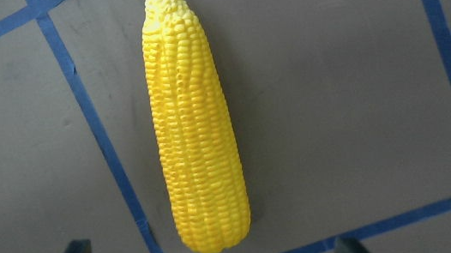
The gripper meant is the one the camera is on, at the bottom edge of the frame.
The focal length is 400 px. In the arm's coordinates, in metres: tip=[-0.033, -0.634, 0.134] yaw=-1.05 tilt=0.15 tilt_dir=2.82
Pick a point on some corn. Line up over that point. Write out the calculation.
Corn: pixel (192, 125)
Going straight down, the gripper lands at: (215, 171)
Error right in the image ≈ -0.014 m
Error up in the image ≈ 0.029 m
Image right, in the arm's axes = (cos(yaw), sin(yaw)) = (cos(-1.05), sin(-1.05)) = (0.498, -0.867)
Image up, in the arm's axes = (-sin(yaw), cos(yaw)) = (0.867, 0.498)
Move = error right × image right + error up × image up = -0.014 × (0.498, -0.867) + 0.029 × (0.867, 0.498) = (0.018, 0.027) m
Target = tip + move = (-0.033, -0.634) + (0.018, 0.027) = (-0.015, -0.607) m
Length of the move = √(0.018² + 0.027²) = 0.032 m
Lined up to begin with (within 0.02 m)? 0.032 ≥ 0.02, so no
